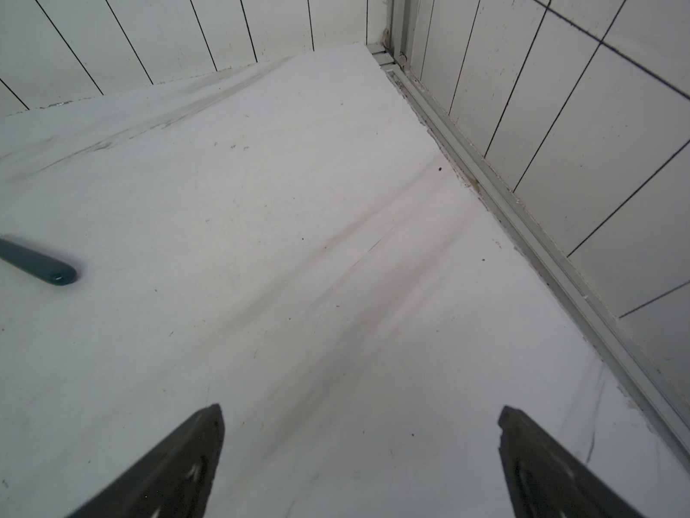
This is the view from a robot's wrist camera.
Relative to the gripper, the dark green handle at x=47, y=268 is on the left.
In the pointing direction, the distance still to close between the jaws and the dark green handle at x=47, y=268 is 11.1 cm.
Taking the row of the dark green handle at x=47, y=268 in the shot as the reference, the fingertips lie below it.
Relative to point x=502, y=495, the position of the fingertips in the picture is higher.
